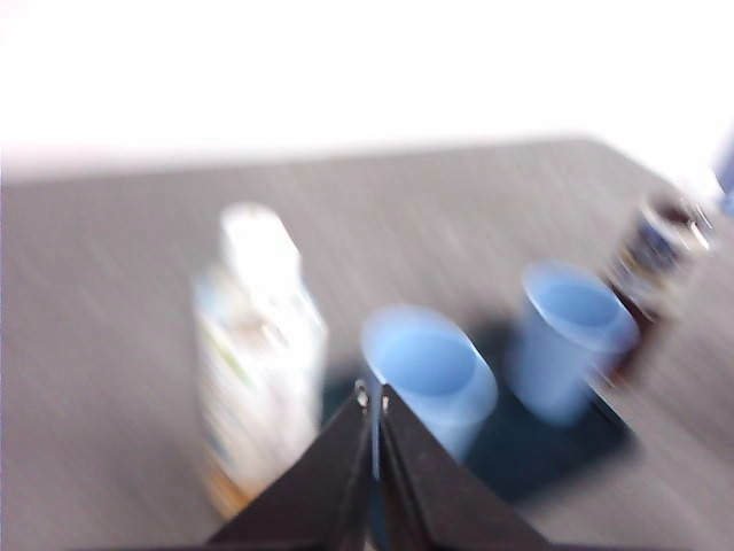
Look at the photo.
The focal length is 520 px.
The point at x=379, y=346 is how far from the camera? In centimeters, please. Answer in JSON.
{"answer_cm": 37.3}

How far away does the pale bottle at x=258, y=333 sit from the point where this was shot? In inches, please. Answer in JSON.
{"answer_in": 10.6}

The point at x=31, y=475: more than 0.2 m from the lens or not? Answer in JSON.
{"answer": true}

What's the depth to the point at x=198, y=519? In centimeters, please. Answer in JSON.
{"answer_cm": 36.8}

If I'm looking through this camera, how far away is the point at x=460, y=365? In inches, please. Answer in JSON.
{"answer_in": 15.1}

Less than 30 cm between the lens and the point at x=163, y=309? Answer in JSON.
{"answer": false}

